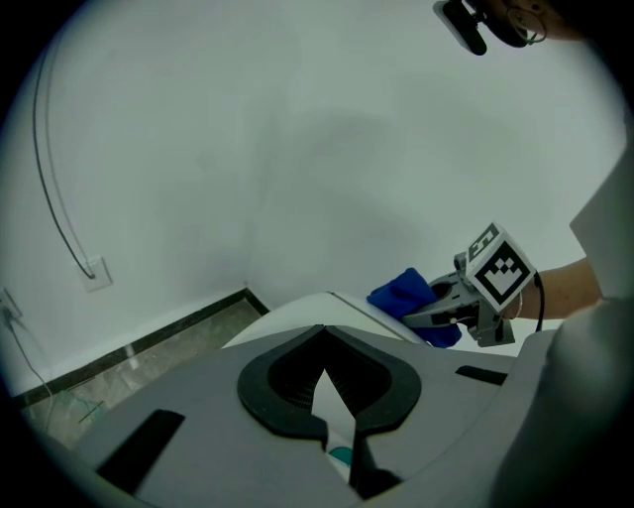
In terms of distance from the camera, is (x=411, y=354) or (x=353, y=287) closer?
(x=411, y=354)

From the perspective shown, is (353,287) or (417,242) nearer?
(417,242)

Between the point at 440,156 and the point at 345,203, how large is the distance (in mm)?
295

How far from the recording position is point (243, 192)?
49.7 centimetres

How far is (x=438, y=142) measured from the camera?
0.893ft

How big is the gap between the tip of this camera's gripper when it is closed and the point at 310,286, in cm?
45.9

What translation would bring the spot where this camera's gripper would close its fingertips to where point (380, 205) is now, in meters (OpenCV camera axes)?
(0.159, -0.183, 0.278)

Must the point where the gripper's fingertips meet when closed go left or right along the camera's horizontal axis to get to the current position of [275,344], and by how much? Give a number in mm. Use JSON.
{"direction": "left", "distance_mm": 35}

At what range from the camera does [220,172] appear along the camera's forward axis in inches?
14.88

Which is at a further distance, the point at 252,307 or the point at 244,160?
the point at 252,307

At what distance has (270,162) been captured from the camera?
50.4 cm

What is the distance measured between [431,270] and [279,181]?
579 mm

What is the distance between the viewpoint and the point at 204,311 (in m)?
0.567

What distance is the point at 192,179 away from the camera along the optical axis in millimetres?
315

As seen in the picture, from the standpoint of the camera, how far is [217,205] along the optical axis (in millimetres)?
431

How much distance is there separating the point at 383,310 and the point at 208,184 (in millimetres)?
552

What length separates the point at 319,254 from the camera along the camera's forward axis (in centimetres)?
51.2

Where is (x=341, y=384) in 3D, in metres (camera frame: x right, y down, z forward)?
(0.014, 0.092, 0.084)

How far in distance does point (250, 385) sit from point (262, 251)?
2.116 feet

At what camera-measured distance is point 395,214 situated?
376 millimetres

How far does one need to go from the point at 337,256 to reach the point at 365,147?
1.118 ft

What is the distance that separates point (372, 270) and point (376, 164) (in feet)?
1.009

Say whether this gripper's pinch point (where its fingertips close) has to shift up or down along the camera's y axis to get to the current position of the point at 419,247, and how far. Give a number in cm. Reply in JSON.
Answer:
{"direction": "up", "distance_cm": 6.7}

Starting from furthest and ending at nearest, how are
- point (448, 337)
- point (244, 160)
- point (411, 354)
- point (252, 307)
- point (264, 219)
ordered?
1. point (252, 307)
2. point (264, 219)
3. point (244, 160)
4. point (448, 337)
5. point (411, 354)

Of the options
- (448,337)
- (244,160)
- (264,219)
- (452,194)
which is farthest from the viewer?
(264,219)

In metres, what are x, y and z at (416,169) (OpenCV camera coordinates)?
(0.249, -0.218, 0.320)

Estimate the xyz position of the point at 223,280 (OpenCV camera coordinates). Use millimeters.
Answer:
(-452, 129, 618)
